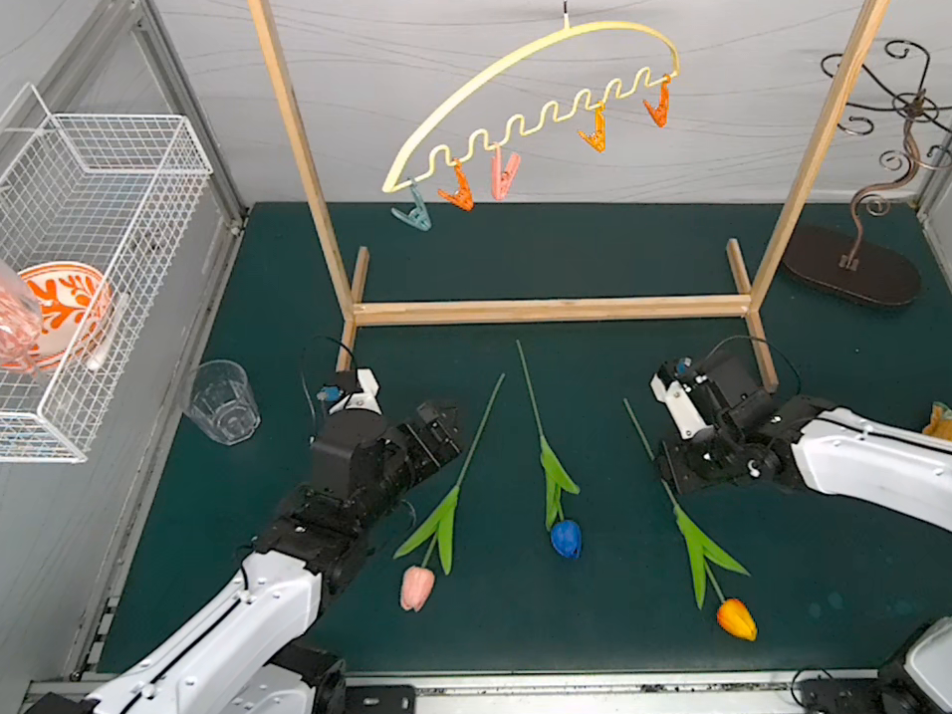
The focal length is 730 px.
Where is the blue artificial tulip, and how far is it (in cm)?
(567, 539), 85.3 cm
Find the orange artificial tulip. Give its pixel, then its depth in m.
(734, 618), 0.796 m
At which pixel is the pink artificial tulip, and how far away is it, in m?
(417, 584), 0.817 m
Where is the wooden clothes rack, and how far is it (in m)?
(358, 309), 1.061 m
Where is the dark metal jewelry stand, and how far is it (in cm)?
(828, 259), 114.5 cm
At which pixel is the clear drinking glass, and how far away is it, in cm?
(221, 403), 98.1 cm
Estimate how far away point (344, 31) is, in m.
1.033
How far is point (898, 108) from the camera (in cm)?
91.4
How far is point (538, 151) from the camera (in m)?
0.812
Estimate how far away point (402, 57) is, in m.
1.063
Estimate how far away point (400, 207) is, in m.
0.761
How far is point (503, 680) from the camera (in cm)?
78.5
